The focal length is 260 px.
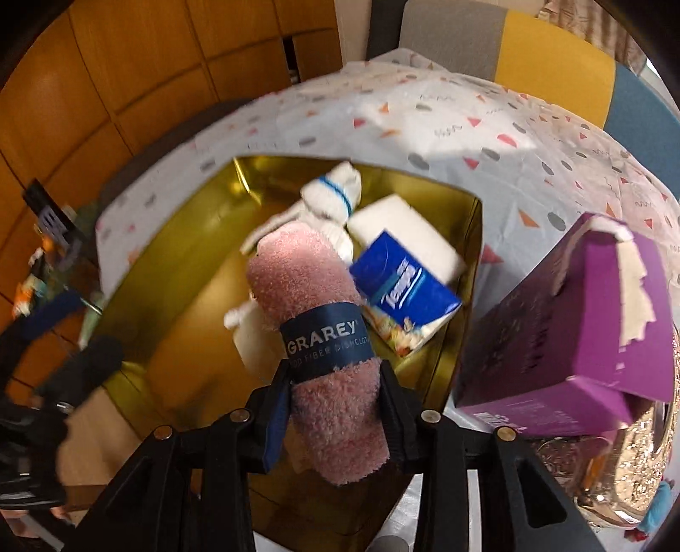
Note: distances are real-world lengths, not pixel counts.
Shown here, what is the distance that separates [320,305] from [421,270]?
7.9 centimetres

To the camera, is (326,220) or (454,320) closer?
(454,320)

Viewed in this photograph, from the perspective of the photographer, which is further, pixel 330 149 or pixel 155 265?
pixel 330 149

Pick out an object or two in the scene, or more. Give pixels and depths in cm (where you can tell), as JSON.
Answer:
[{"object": "ornate gold box", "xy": [616, 467]}, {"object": "blue tissue pack", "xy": [403, 288], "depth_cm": 16.1}, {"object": "purple box", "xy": [574, 331]}, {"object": "pink dishcloth roll", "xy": [322, 339], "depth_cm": 10.6}]

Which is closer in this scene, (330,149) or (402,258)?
(402,258)

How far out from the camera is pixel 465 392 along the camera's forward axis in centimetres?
16.1

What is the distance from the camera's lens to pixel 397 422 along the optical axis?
0.081 m

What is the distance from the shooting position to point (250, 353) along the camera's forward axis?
0.169 metres

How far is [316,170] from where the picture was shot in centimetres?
24.9

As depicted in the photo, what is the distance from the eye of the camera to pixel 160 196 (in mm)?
356

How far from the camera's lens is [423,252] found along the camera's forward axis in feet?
0.638

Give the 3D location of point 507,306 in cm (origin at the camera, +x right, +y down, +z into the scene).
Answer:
(13.3, 0.8, 16.8)

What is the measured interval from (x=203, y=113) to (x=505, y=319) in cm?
91.2

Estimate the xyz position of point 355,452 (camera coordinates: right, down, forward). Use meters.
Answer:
(0.009, 0.064, 0.094)

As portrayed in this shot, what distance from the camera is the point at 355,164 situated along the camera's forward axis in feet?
0.721

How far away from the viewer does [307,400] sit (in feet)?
0.326

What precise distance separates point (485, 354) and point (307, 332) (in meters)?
0.137

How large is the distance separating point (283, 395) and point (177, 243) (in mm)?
234
